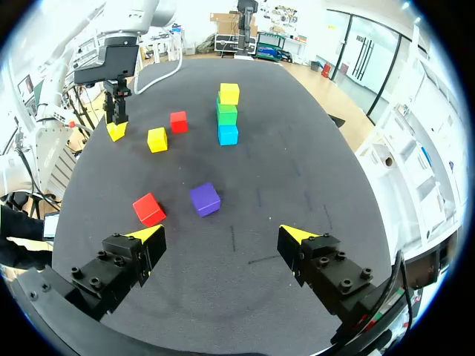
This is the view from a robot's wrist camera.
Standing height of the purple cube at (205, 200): 3 cm.
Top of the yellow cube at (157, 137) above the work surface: 3 cm.
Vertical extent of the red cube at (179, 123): 3 cm.
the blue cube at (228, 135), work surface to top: 3 cm.
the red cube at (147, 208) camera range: 17 cm.
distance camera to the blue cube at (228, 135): 26 cm.
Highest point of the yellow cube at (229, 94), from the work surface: 9 cm.
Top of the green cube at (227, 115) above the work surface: 6 cm.
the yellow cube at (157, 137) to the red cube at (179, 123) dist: 5 cm.
